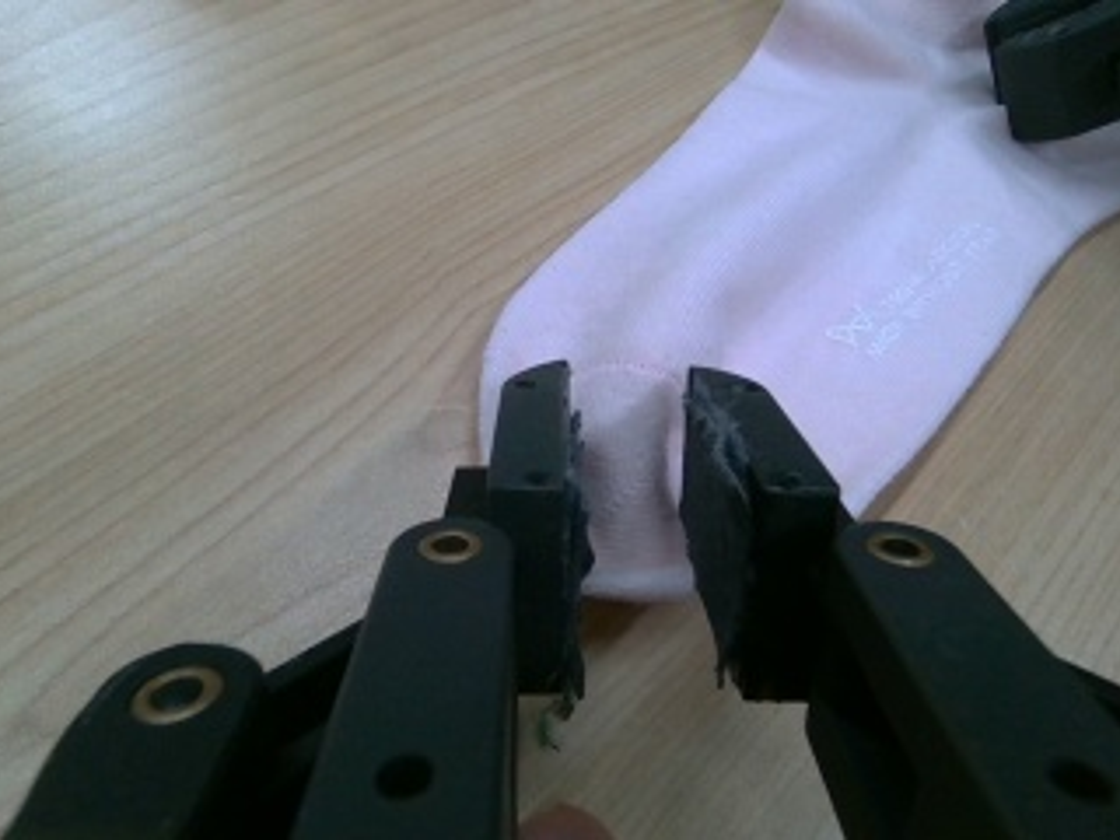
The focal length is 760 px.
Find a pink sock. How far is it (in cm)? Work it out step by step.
Position in the image: (824, 253)
Edge pixels: (658, 162), (938, 422)
Size in the image = sqrt((938 - 658)^2 + (422 - 162)^2) = 382 px
Physical size: about 7.2 cm
Distance from the camera = focal length * physical size / size in the image = 760 * 7.2 / 382 = 14.3 cm
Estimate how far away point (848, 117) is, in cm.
16.6
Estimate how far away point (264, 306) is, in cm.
12.2
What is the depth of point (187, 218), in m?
0.128
